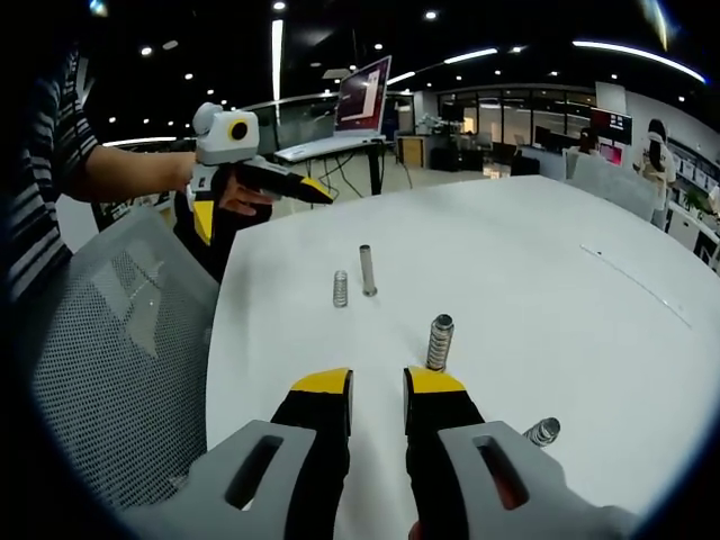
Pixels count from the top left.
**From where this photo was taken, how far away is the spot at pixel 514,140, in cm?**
402.0

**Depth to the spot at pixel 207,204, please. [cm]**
18.6

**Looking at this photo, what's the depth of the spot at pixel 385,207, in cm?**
52.1

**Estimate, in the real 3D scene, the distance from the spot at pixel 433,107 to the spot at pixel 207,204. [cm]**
649.1

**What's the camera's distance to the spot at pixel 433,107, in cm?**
495.7

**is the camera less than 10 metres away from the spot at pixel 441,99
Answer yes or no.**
yes

